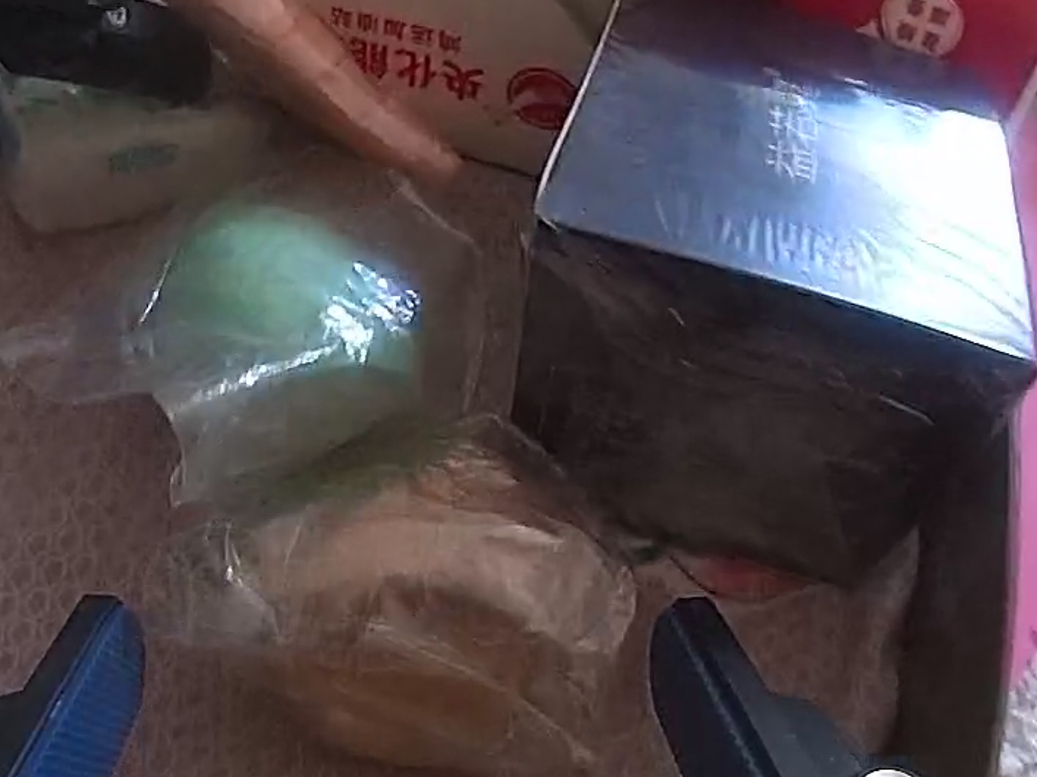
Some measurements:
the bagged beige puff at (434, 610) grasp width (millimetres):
51
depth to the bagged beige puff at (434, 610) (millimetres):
115
